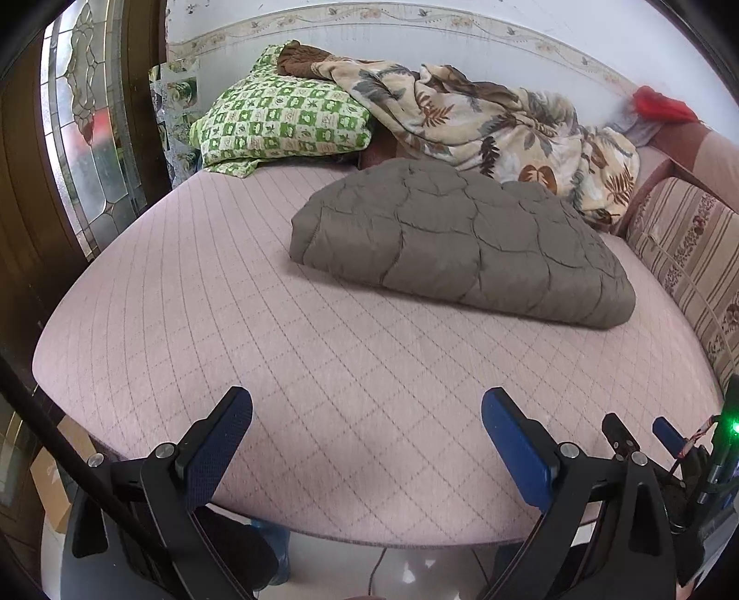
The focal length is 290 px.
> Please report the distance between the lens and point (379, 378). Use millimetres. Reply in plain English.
Along the camera's viewing axis, point (379, 378) is 277 millimetres out.
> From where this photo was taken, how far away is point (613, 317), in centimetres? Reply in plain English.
The z-distance from the camera to point (613, 317) is 31.2 centimetres.
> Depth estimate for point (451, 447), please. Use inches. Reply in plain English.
The depth of point (451, 447) is 8.9 inches.
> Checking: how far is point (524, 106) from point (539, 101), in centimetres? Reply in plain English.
The Euclidean distance from point (524, 106) to point (539, 101) measures 7.2 centimetres.
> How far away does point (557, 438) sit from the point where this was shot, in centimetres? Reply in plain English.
In camera coordinates, point (557, 438) has a depth of 22.3 centimetres.
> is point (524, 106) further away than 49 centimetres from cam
Yes.
